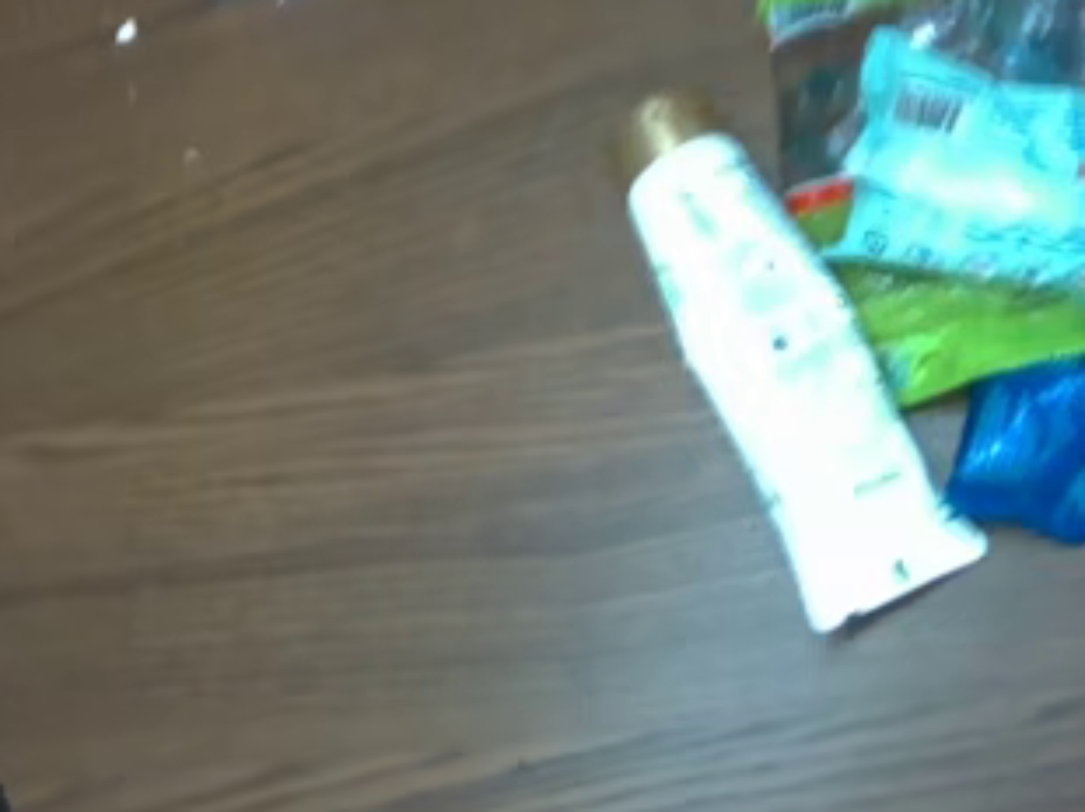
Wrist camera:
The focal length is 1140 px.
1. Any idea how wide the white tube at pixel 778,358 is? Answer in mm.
60 mm
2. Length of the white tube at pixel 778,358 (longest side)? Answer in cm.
20.9 cm
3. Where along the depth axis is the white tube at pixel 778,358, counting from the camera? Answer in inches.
16.5 in
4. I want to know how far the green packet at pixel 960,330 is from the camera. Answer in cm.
41.5 cm
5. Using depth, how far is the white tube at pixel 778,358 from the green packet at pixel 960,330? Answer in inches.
2.6 in
